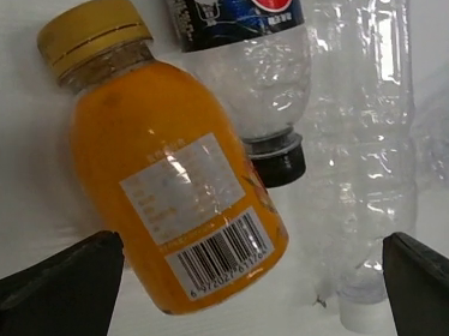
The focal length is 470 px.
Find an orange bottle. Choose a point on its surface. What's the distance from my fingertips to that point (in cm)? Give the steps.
Where the fingertips would meet: at (252, 241), depth ≈ 14.9 cm
Orange bottle: at (165, 171), depth ≈ 16.3 cm
Ahead = object depth - fingertip depth = 16.3 - 14.9 = 1.4 cm
Right of the fingertips ≈ -3.1 cm
Down from the fingertips ≈ -2.3 cm
Distance = sqrt(ahead^2 + right^2 + down^2) = sqrt(1.4^2 + (-3.1)^2 + (-2.3)^2) = 4.1 cm
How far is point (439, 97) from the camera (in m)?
0.362
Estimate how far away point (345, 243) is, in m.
0.260
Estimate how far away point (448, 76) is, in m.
0.365
